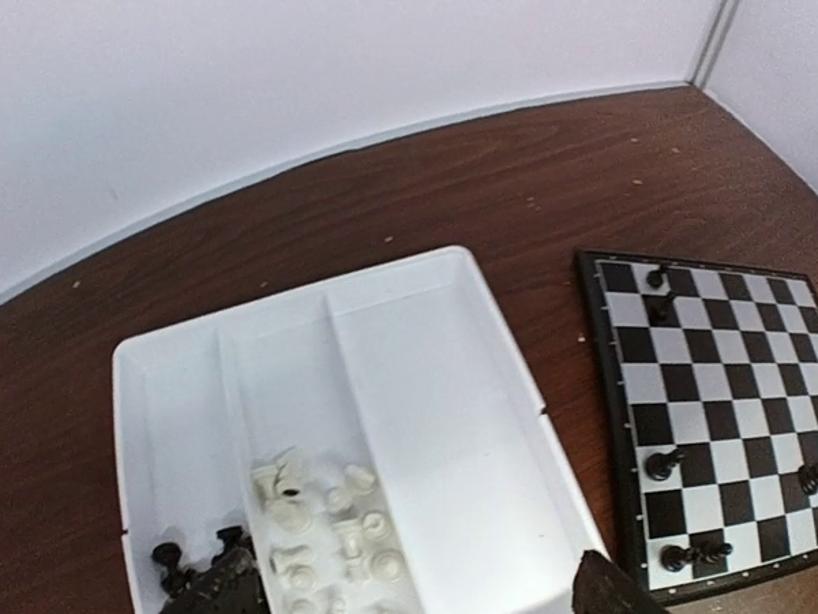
<question>How far left or right should I steer the arm to line up with the white rectangular divided plastic tray near (389,367)?</question>
<answer>left 0.8 in</answer>
<question>Find the left/right offset of the black-and-grey chessboard near (724,381) relative to the tips of the gripper.</question>
<answer>right 9.5 in</answer>
<question>In gripper-forward terms, how far away is the white rectangular divided plastic tray near (389,367) from the tips?</question>
<answer>about 8.7 in</answer>
<question>Work out how far the small black plastic chessman near (661,463) is from the camera's viewpoint.</question>
<answer>about 10.3 in</answer>
<question>Please tell me the depth of the black-and-grey chessboard near (724,381) as seen from the camera.</question>
<answer>about 11.8 in</answer>
<question>The small black plastic chessman near (661,463) sideways from the fingers: how far?</question>
<answer>right 6.3 in</answer>
